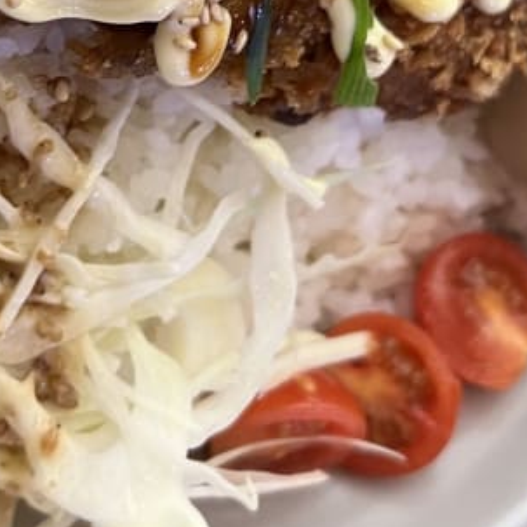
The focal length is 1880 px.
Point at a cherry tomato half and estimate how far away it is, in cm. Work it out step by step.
Position in the image: (484, 308)
Edges: (456, 235), (512, 383)
Apparent span = sqrt((512 - 456)**2 + (383 - 235)**2) = 158 px
Real span ~ 2.8 cm
Depth = focal length * real span / apparent span = 1880 * 2.8 / 158 = 33.3 cm
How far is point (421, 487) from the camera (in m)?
0.31
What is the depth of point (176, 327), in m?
0.30
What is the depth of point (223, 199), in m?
0.30
